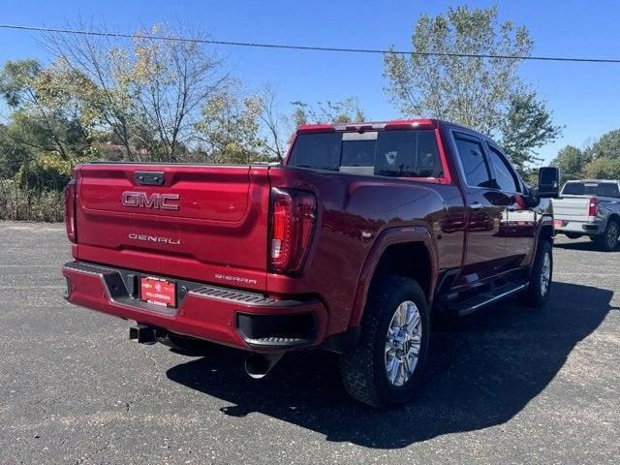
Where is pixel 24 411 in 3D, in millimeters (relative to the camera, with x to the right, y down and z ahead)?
(-1861, 1166, 3582)

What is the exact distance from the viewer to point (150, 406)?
3725 mm

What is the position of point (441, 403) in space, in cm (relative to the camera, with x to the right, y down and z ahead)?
(94, 123, 395)

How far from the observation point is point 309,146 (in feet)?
18.7

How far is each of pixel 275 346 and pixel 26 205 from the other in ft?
57.5

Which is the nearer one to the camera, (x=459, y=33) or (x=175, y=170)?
(x=175, y=170)

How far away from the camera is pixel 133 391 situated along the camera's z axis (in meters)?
3.96

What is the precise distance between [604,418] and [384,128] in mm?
2937

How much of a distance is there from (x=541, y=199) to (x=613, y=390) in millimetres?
3156

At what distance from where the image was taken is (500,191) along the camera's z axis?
18.5ft

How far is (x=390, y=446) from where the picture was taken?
10.8 ft

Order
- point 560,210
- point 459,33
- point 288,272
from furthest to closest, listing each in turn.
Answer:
point 459,33 → point 560,210 → point 288,272

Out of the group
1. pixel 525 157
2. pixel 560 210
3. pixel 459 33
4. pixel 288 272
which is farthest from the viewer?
pixel 525 157

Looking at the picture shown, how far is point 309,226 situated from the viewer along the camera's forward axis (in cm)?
296

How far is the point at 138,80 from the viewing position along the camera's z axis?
1780 cm

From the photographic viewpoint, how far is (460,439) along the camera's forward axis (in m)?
3.41

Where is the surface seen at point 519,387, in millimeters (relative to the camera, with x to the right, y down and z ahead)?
(1640, 1208, 4293)

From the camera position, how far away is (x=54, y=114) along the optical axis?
20750mm

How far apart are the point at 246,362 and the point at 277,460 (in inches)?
23.0

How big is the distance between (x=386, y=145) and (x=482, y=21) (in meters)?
22.5

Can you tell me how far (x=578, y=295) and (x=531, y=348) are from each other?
3.16 m

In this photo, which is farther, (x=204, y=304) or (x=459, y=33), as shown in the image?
(x=459, y=33)

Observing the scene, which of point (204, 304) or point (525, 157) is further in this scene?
point (525, 157)
